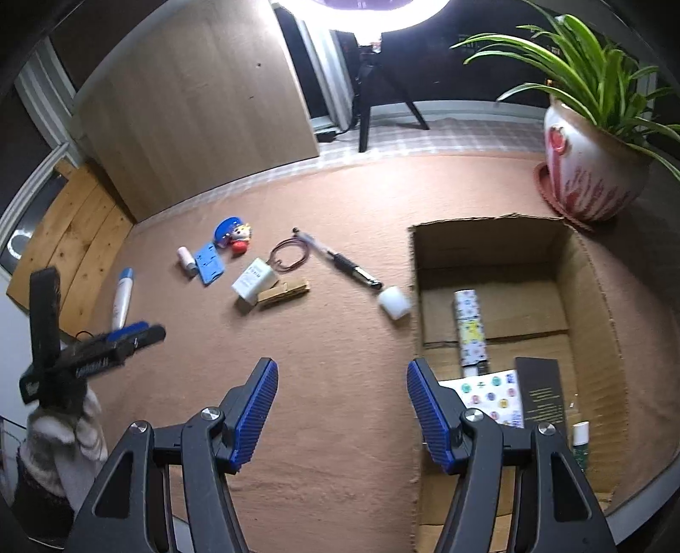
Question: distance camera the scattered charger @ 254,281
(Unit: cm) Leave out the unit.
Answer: 28.7

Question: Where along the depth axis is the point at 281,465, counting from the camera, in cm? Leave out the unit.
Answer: 20.2

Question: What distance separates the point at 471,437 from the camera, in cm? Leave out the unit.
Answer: 6.6

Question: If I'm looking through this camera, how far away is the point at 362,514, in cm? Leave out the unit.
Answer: 16.4

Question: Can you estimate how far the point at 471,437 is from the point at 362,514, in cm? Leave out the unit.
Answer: 17.3

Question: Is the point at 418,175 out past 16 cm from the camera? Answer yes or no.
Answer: yes

